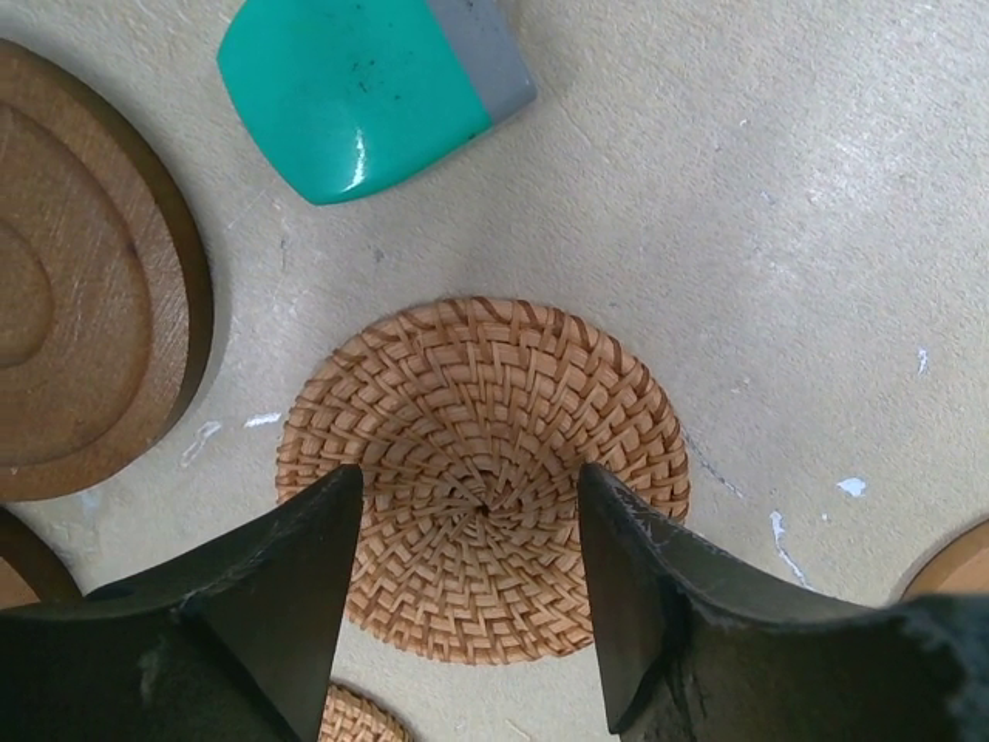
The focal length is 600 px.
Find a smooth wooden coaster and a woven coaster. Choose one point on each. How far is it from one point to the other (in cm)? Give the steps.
Smooth wooden coaster: pixel (104, 277), depth ≈ 13.5 cm
Woven coaster: pixel (469, 405), depth ≈ 14.8 cm
Offset in the image plane ≈ 8.7 cm
Depth offset = 14.8 - 13.5 = 1.3 cm
Distance = √(offset in the image plane² + depth offset²) = √(8.7² + 1.3²) = 8.8 cm
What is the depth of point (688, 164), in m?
0.134
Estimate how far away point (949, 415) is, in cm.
15.3
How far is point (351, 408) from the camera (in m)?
0.148
